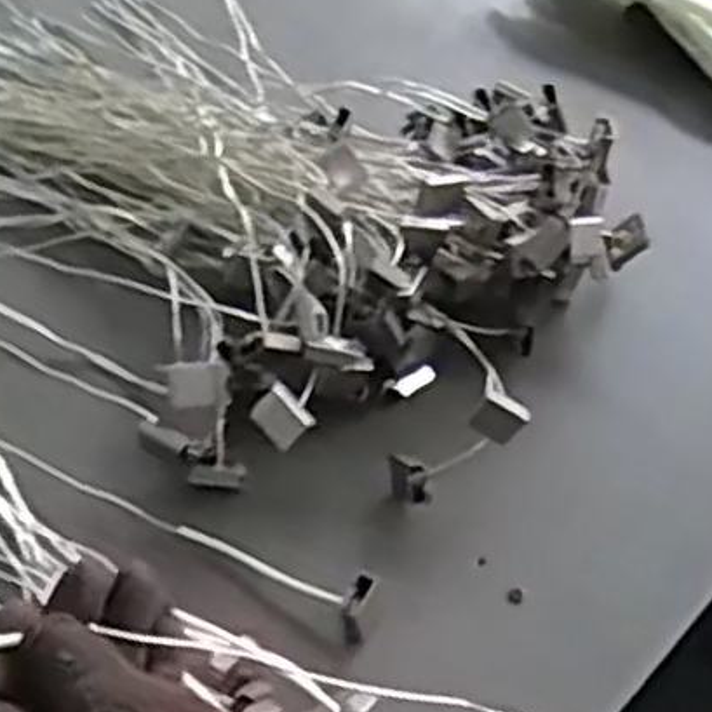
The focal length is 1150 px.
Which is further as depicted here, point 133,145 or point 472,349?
point 133,145

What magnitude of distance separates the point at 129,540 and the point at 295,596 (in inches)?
4.35

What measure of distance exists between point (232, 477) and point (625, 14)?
638mm

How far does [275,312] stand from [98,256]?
19.1 centimetres

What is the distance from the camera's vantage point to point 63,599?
1.526ft

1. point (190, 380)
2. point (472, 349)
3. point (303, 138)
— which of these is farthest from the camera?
point (303, 138)

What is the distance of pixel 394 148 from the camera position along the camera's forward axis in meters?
0.87

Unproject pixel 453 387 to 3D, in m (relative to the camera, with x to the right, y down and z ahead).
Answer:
(0.066, 0.021, 0.776)

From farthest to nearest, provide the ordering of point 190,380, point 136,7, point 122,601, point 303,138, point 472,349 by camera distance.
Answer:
point 136,7
point 303,138
point 472,349
point 190,380
point 122,601

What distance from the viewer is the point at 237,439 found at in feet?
2.46

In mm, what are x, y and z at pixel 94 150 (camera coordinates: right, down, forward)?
(-211, -167, 943)

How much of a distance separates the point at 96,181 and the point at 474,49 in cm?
43.3

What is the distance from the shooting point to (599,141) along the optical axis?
33.99 inches

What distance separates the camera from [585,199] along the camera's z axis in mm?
818

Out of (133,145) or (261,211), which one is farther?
(133,145)

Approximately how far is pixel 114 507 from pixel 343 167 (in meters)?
0.29

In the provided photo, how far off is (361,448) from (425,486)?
53mm

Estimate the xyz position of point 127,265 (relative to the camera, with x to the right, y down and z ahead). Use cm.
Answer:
(-17.1, -6.9, 87.6)

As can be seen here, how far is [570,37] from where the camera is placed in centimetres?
106.7

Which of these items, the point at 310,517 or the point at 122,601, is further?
the point at 310,517

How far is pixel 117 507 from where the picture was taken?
73.8 cm

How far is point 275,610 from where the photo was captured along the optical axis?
2.287ft

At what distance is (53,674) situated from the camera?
0.44m
